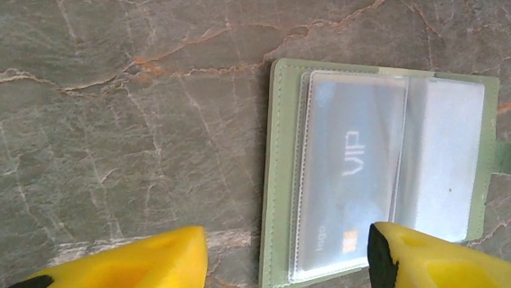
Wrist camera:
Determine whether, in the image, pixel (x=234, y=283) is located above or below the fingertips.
below

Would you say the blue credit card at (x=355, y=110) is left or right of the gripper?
right

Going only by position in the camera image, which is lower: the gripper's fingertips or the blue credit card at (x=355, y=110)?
the gripper's fingertips

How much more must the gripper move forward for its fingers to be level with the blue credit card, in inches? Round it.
3

